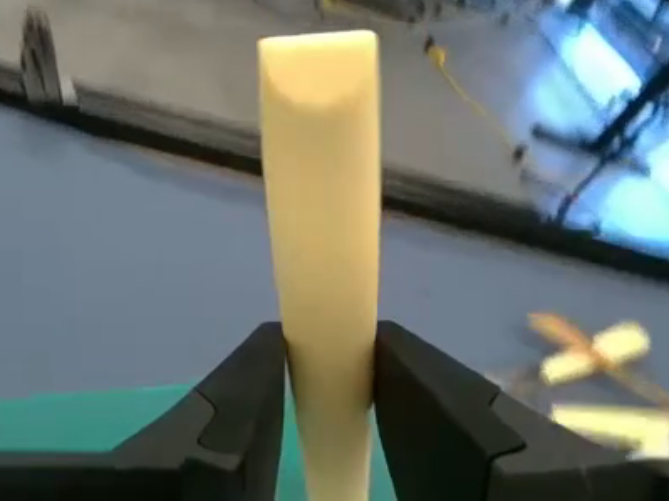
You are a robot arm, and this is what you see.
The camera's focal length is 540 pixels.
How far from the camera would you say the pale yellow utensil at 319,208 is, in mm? That's 85 millimeters.
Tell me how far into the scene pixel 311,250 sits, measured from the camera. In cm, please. Depth: 8.9 centimeters.
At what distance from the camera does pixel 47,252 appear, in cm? Roughly 24.3 centimeters.
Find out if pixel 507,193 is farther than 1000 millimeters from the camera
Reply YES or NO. YES
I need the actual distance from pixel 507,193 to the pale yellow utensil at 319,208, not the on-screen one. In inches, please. Estimated: 95.4 inches.
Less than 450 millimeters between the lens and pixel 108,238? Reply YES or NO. YES
